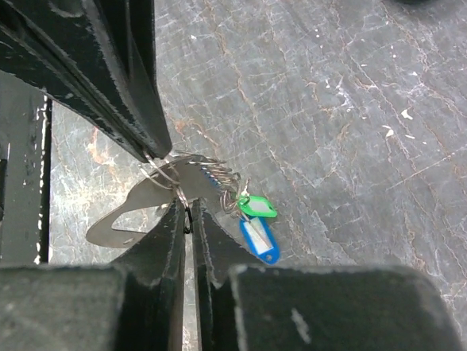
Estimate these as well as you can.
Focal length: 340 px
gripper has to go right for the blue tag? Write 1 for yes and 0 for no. 1
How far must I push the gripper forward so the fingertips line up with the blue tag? Roughly 1.8 inches
